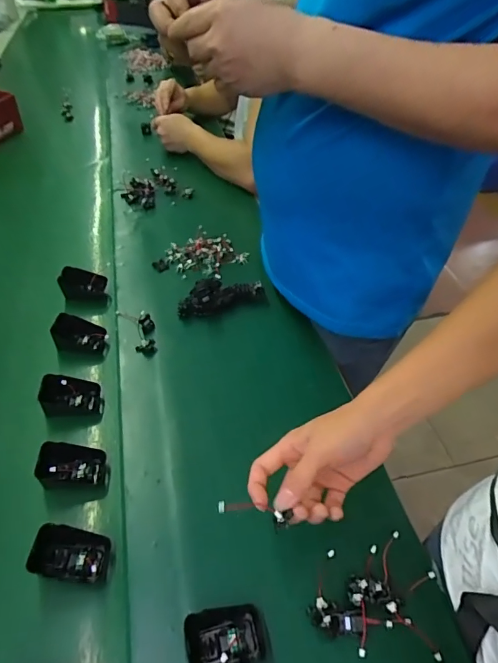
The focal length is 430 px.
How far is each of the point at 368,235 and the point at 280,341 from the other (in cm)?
18.9

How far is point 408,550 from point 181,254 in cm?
54.5

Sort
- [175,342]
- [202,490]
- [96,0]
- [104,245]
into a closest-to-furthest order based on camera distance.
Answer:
1. [202,490]
2. [175,342]
3. [104,245]
4. [96,0]

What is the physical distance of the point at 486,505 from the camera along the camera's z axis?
0.361 metres

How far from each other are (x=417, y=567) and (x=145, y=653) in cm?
26.9

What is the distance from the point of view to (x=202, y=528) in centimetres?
45.3

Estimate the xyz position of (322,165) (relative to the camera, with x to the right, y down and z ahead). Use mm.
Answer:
(80, -182, 473)

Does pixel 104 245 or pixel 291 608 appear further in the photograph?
pixel 104 245

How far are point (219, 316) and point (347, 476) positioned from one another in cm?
31.7

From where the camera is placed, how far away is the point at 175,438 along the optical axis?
0.513 metres

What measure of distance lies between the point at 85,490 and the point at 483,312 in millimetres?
431

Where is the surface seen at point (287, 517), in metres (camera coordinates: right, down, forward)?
(0.033, 0.158, 0.367)

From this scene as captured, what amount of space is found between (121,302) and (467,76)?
51.6 centimetres

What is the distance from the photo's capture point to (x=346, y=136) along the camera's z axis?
0.454 metres

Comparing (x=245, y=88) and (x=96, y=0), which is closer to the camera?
(x=245, y=88)

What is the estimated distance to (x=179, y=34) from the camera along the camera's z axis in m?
0.435

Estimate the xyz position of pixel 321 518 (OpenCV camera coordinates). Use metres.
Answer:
(0.062, 0.161, 0.372)

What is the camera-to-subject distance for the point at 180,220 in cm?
86.3

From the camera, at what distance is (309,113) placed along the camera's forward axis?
1.529 feet

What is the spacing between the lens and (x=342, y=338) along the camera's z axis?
1.997 feet

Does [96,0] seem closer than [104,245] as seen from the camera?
No

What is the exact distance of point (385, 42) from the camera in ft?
1.231

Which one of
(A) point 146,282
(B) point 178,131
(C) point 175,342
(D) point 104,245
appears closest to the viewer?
(C) point 175,342
